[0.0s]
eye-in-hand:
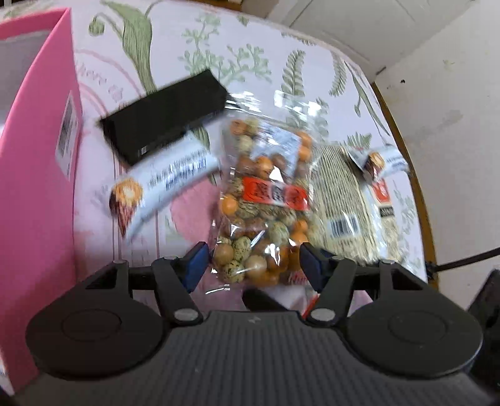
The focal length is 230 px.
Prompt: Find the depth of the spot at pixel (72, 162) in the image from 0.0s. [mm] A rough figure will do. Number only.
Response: 130

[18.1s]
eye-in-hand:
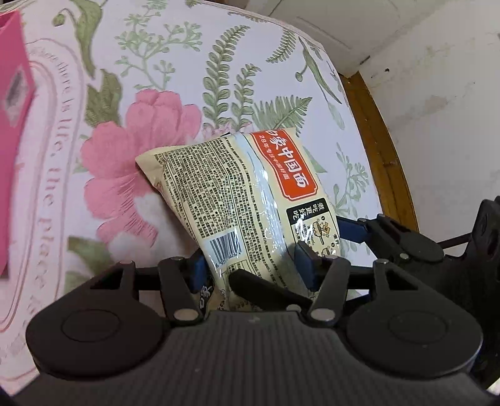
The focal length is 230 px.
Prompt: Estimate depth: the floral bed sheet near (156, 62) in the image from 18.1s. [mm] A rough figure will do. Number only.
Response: 232

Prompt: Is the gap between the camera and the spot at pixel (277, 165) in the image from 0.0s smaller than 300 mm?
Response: Yes.

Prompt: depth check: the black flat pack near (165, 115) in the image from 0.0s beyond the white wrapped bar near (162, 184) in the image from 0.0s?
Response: Yes.

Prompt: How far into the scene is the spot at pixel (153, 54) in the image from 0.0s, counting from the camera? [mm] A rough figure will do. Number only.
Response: 205

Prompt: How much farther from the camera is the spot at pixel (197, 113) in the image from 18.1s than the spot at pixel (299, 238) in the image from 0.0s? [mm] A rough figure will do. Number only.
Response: 67

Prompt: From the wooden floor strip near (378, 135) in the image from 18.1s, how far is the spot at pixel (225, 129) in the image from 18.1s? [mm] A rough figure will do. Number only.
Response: 1494

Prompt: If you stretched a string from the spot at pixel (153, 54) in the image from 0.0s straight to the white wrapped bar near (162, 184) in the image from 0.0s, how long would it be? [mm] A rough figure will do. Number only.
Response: 164

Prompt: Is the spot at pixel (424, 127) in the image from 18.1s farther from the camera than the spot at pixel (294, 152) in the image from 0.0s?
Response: Yes.

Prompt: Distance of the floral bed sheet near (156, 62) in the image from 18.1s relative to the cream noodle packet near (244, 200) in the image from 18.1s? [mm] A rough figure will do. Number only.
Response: 208

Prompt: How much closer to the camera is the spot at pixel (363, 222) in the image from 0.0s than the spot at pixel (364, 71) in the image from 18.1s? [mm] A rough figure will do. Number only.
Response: 1236

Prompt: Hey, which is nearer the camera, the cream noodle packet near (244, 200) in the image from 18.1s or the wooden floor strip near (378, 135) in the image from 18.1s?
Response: cream noodle packet

